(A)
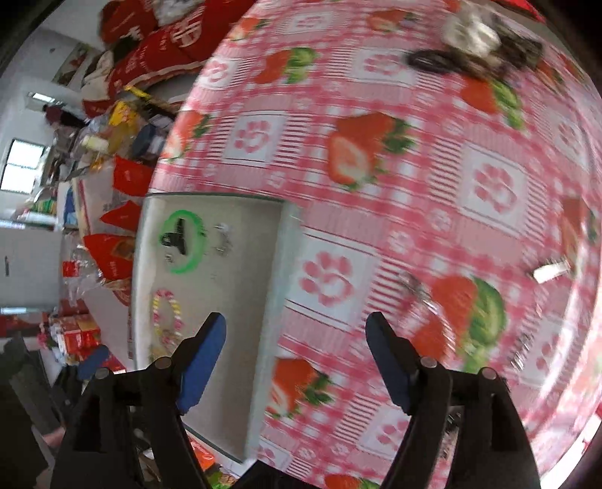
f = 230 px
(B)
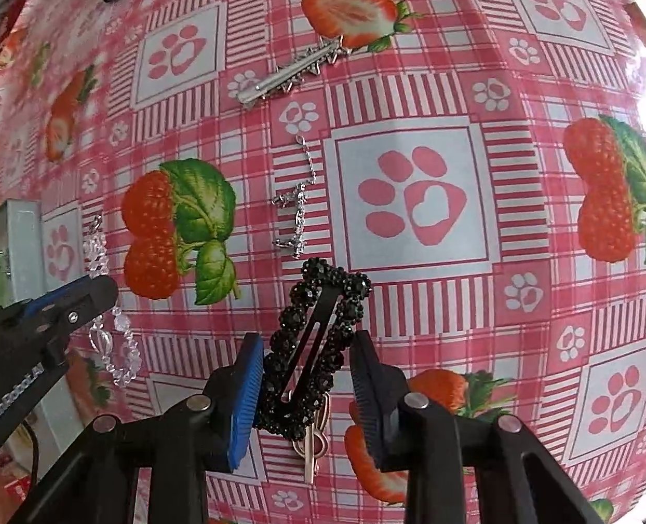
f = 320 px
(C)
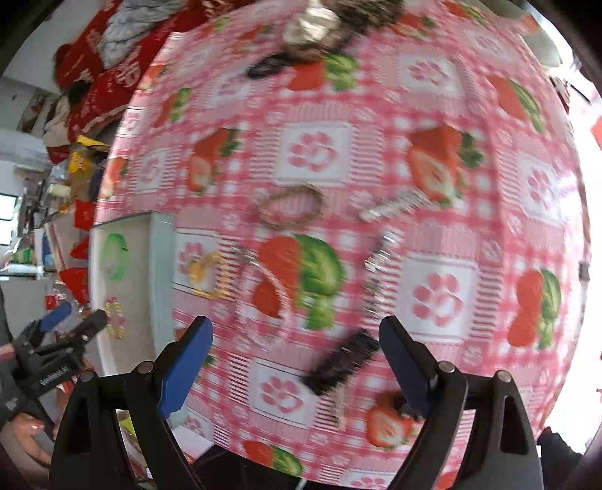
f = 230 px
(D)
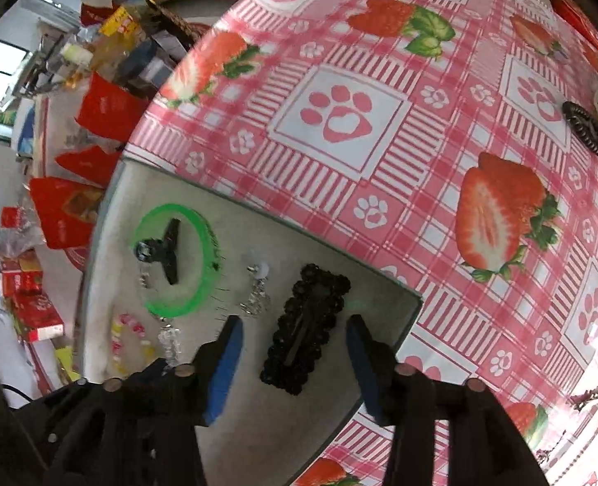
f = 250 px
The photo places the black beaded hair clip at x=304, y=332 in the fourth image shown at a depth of 0.14 m.
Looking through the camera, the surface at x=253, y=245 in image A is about 0.22 m away.
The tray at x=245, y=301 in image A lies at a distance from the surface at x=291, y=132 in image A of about 0.18 m.
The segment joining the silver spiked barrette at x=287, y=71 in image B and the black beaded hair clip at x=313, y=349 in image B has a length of 0.13 m.
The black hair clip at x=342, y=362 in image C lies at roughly 0.18 m from the camera.
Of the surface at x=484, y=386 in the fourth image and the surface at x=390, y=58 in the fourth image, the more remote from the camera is the surface at x=390, y=58 in the fourth image.
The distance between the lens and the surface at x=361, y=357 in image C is 0.18 m.
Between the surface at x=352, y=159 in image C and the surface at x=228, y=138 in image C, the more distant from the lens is the surface at x=228, y=138 in image C.
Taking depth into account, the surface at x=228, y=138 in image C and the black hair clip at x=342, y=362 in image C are 0.27 m apart.
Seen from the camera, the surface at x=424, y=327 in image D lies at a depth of 0.13 m.
